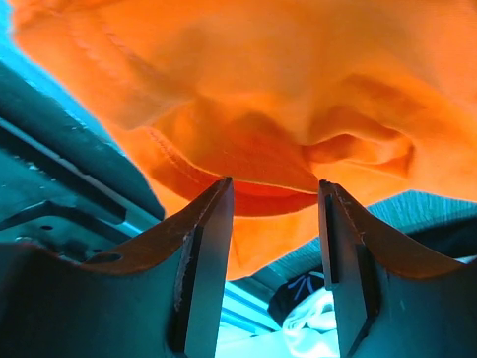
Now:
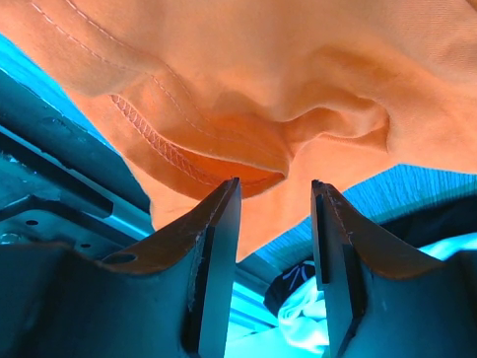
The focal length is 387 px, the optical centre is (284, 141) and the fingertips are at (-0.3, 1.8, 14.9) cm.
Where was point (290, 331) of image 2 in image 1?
[294, 343]
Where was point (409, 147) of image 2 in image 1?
[430, 176]
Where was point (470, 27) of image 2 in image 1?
out of view
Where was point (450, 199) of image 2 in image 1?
[461, 219]
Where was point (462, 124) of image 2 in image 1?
out of view
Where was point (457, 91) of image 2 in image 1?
out of view
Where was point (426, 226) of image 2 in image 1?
[437, 243]
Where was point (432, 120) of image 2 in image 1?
[456, 152]
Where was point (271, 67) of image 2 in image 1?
[300, 96]
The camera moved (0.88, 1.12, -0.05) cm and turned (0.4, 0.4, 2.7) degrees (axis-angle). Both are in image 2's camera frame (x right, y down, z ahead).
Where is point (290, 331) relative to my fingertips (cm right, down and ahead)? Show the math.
Match in image 1: (294, 343)
Lens distortion: small
Without the rotation = (294, 343) rotated by (-0.4, -0.4, -2.7) degrees = (301, 346)
Disparity in y = 346 - 331 = 15 px
Pixels from centre = 346 - 141 = 205 px
Depth = (focal length * move down - pixels from centre * move ahead) / disparity = (387 * 1.12 - 205 * (-0.05)) / 15 = (433.44 - (-10.25)) / 15 = 443.69 / 15 = 29.6 cm
Right of the camera = (x - centre x) * depth / focal length = (290 - 284) * 29.6 / 387 = 0.5 cm
Down from the camera = (y - centre y) * depth / focal length = (331 - 141) * 29.6 / 387 = 14.5 cm
Offset = (right, down, depth) - fingertips = (0.5, 14.5, 29.6) - (-0.3, 1.8, 14.9) = (0.8, 12.7, 14.7) cm
Would closing now pinch that exact spot? no
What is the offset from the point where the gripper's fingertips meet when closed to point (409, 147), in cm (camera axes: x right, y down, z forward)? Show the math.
Match in image 1: (430, 176)
Lens distortion: small
Without the rotation = (430, 176) rotated by (-0.4, -0.4, -2.7) degrees = (429, 172)
Disparity in y = 172 - 147 = 25 px
Pixels from centre = 172 - 141 = 31 px
Depth = (focal length * move down - pixels from centre * move ahead) / disparity = (387 * 1.12 - 31 * (-0.05)) / 25 = (433.44 - (-1.55)) / 25 = 434.99 / 25 = 17.4 cm
Right of the camera = (x - centre x) * depth / focal length = (409 - 284) * 17.4 / 387 = 5.6 cm
Down from the camera = (y - centre y) * depth / focal length = (147 - 141) * 17.4 / 387 = 0.3 cm
Offset = (right, down, depth) - fingertips = (5.6, 0.3, 17.4) - (-0.3, 1.8, 14.9) = (5.9, -1.5, 2.5) cm
Would closing now pinch that exact spot? no
